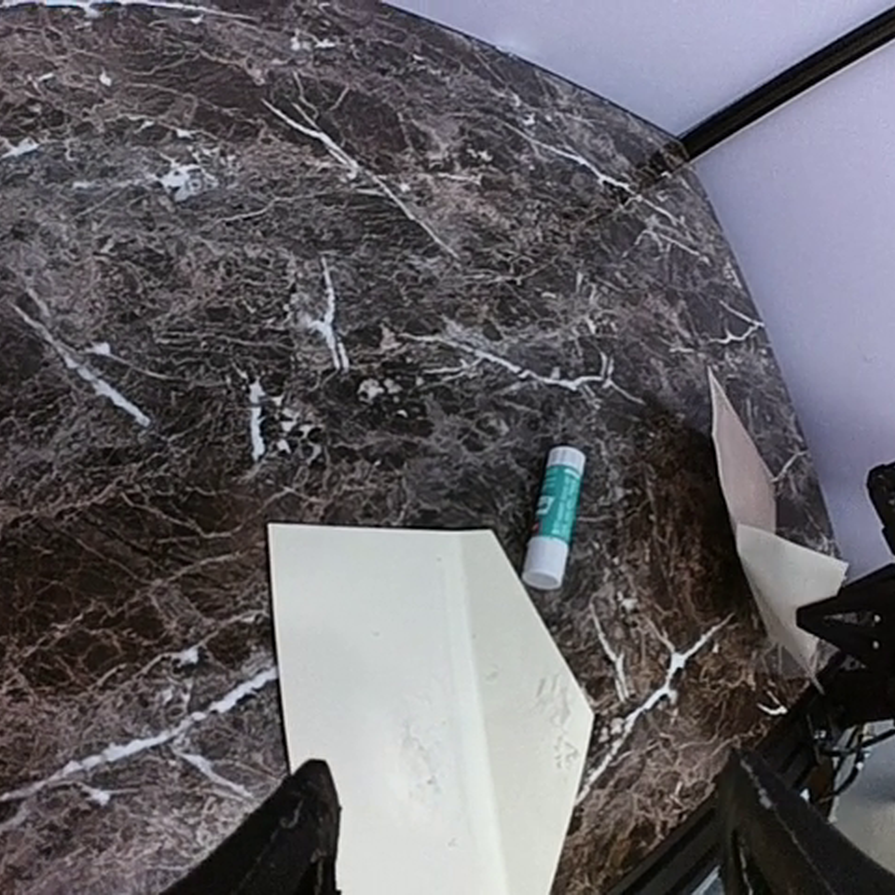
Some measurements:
the paper located at x=426, y=679 left/right of gripper: left
the teal label located at x=562, y=480 from gripper fingertips (inches): 11.8
the glue stick located at x=545, y=558 left or right of hand: right
measured depth of the glue stick located at x=545, y=558 (inches): 14.1
TCP to the paper located at x=426, y=679 along tool axis (inches): 6.5
